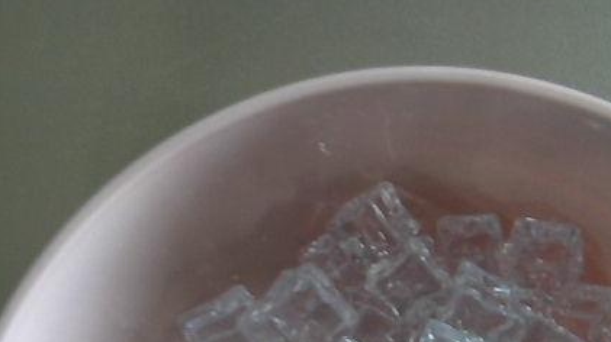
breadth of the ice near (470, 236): 1.3 centimeters
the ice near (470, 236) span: 1.9 centimeters
